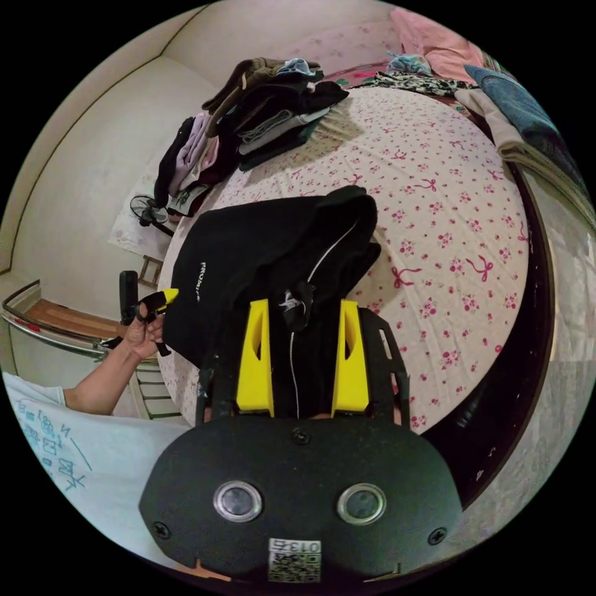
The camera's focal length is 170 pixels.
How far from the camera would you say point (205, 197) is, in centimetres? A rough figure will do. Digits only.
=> 58
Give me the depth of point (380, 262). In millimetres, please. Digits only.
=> 166
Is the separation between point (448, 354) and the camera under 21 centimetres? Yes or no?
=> yes
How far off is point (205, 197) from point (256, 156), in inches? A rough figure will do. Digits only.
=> 14
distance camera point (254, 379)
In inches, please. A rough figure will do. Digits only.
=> 3
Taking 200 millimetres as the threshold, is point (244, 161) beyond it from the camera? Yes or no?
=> yes
